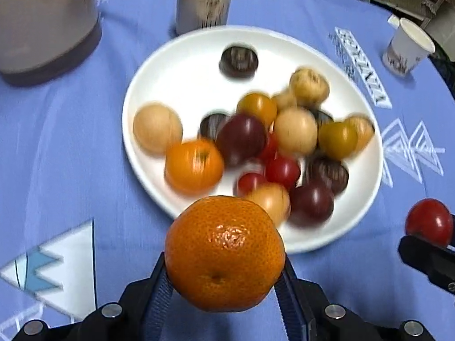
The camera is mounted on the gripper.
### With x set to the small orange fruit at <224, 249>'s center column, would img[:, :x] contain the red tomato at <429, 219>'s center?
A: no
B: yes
A: no

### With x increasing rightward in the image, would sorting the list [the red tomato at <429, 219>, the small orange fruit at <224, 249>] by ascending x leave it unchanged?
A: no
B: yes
A: no

